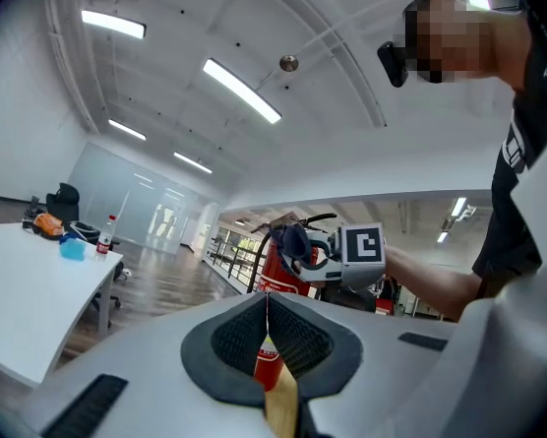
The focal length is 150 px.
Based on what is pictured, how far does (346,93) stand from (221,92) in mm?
2330

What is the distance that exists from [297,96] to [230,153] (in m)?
2.77

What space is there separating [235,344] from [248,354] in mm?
19

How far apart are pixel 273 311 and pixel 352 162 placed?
2647 millimetres

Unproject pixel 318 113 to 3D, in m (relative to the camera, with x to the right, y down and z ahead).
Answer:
(0.840, -1.943, 2.366)

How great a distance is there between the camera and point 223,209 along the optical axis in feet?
17.37

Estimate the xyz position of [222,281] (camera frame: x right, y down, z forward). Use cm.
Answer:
(-123.1, 154.9, 335.5)

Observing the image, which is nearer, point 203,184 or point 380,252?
point 380,252

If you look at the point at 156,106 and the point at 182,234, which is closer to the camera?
the point at 156,106

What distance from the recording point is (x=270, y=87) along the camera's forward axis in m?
2.10

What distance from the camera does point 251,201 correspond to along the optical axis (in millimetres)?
4060

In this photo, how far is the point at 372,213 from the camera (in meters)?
4.25

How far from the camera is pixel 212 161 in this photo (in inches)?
184.87

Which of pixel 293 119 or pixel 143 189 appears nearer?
pixel 293 119

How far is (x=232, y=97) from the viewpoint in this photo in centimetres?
247.3

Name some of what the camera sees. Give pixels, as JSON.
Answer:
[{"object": "extinguisher", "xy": [280, 270]}]

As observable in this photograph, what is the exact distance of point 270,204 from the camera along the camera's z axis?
11.209ft

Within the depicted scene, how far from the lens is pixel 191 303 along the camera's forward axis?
1.80 m
